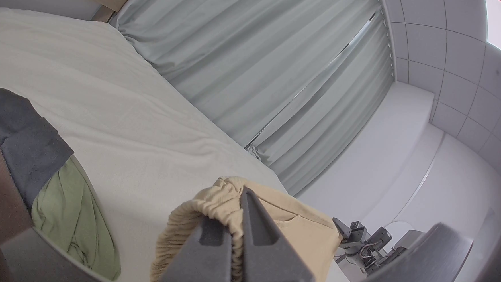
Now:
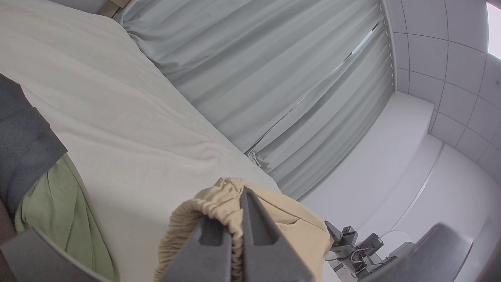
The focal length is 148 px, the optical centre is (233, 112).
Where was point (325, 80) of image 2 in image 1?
[322, 72]
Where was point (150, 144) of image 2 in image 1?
[148, 143]
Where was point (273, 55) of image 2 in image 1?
[269, 49]
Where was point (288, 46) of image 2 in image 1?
[283, 39]
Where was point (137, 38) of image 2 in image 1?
[133, 41]
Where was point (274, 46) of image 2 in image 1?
[268, 41]
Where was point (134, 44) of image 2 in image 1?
[130, 46]
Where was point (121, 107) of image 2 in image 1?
[120, 110]
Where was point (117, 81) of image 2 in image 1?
[115, 85]
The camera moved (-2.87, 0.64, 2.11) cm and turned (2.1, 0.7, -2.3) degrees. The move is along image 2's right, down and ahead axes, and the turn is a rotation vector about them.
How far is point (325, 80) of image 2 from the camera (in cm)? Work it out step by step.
Match in image 1: (322, 72)
Lens distortion: too large to triangulate
Depth by eye ≈ 127.7 cm
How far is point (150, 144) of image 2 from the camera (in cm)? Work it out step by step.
Match in image 1: (148, 143)
Lens distortion: too large to triangulate
Depth by eye ≈ 31.3 cm
